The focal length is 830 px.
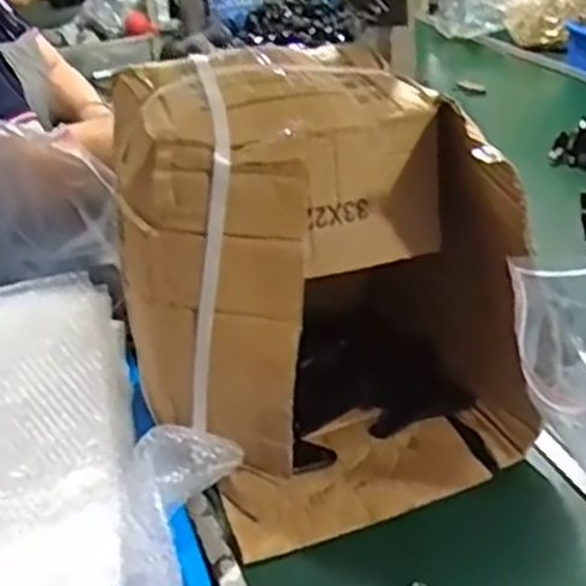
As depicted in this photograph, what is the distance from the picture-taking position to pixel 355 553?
0.637 metres

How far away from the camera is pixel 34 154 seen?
70.3 cm

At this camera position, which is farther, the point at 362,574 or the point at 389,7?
the point at 389,7

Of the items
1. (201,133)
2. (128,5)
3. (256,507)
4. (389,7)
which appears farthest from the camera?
(128,5)

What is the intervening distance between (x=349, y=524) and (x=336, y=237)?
228 mm

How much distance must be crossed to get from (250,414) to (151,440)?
78 millimetres

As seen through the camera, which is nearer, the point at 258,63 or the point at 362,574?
the point at 362,574

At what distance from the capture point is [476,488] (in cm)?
67.4

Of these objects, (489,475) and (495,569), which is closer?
(495,569)

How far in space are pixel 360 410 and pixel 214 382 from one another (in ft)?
0.573

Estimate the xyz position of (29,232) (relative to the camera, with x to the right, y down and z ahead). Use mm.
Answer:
(-249, -57, 779)

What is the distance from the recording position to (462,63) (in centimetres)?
193.5

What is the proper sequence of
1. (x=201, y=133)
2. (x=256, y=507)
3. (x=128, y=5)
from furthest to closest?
(x=128, y=5) > (x=256, y=507) > (x=201, y=133)

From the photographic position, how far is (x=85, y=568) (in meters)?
0.564

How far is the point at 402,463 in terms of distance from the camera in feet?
2.296

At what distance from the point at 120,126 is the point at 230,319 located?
0.613 feet

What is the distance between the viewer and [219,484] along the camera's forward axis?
2.185 ft

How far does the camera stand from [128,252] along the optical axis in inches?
25.06

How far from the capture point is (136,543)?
57.7cm

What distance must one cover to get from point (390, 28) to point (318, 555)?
465 mm

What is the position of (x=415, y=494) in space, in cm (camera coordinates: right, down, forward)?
(10.0, 16.4, 67.5)

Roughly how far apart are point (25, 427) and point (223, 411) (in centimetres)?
15.7

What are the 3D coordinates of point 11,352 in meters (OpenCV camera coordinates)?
(-0.230, 0.048, 0.674)
